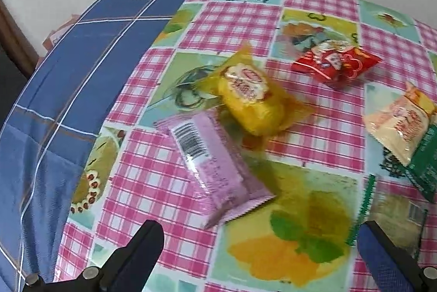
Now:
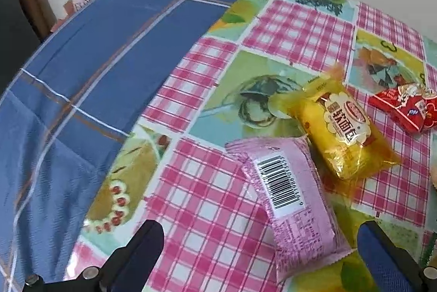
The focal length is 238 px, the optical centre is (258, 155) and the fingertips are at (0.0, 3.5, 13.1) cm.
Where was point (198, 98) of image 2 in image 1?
[145, 97]
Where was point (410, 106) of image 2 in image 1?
[323, 61]
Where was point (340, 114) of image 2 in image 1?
[239, 81]
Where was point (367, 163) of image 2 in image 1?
[274, 117]
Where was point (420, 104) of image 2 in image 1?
[331, 57]
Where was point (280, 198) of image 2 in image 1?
[190, 153]
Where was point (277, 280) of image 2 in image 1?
[209, 229]
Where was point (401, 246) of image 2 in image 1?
[337, 193]
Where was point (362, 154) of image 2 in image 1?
[264, 109]
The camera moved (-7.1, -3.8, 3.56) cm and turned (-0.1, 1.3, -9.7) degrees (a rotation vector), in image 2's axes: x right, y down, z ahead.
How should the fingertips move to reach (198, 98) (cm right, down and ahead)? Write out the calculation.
In image 1: (145, 97)
Lens distortion: too large to triangulate
Depth ≈ 21.9 cm
Right of the camera ≈ -5.8 cm
Down from the camera ≈ -5.5 cm
From the fingertips = (right, down, depth) − fingertips = (-5.8, -5.5, 21.9) − (0.0, 3.5, 13.1) = (-5.8, -9.0, 8.8) cm
Between the fingers? no
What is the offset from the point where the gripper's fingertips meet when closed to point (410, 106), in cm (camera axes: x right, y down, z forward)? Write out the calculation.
In image 1: (323, 61)
Lens distortion: too large to triangulate
Depth ≈ 19.4 cm
Right of the camera ≈ 14.8 cm
Down from the camera ≈ -4.7 cm
From the fingertips = (right, down, depth) − fingertips = (14.8, -4.7, 19.4) − (0.0, 3.5, 13.1) = (14.8, -8.2, 6.3) cm
Between the fingers? no
